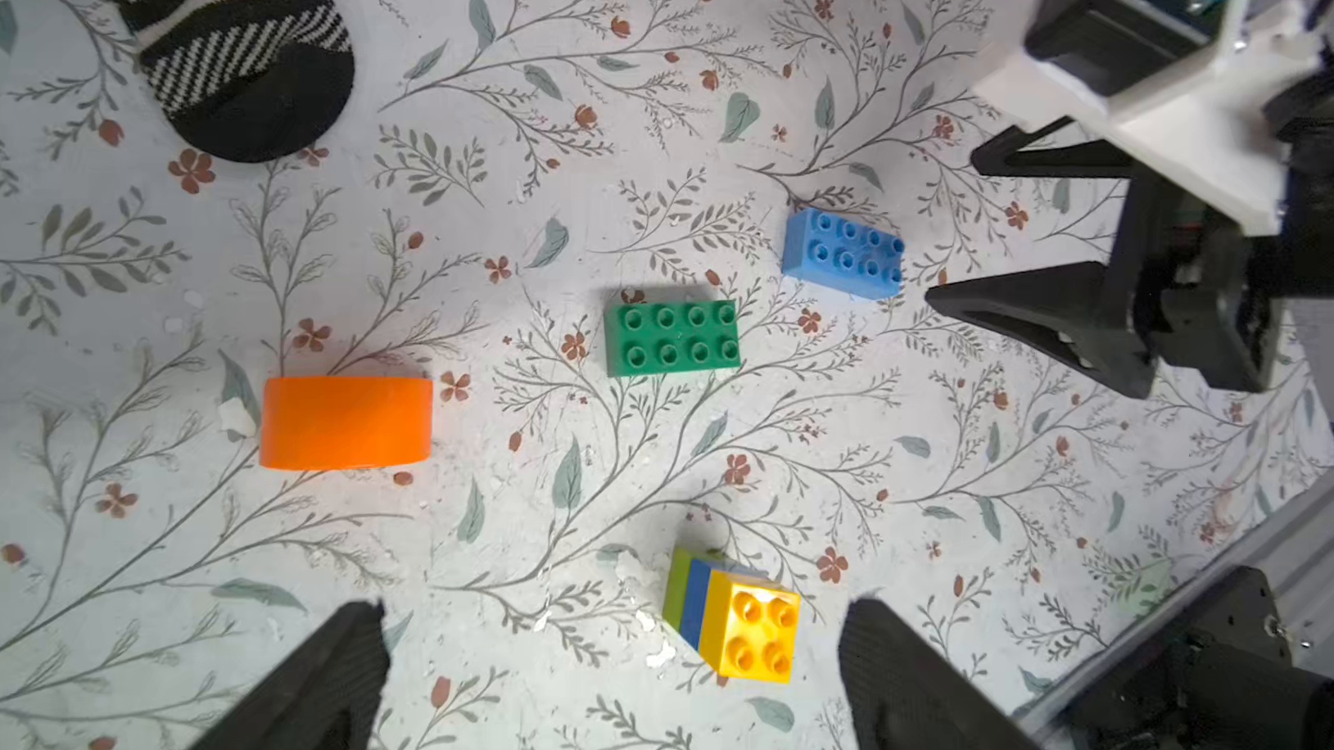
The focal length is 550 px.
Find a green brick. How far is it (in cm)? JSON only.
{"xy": [672, 339], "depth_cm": 26.0}
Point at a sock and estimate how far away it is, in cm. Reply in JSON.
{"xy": [220, 3], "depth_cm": 22.3}
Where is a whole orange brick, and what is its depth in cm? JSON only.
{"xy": [346, 423], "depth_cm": 20.3}
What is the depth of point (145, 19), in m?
0.22
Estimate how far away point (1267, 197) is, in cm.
15.6
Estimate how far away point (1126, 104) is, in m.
0.15
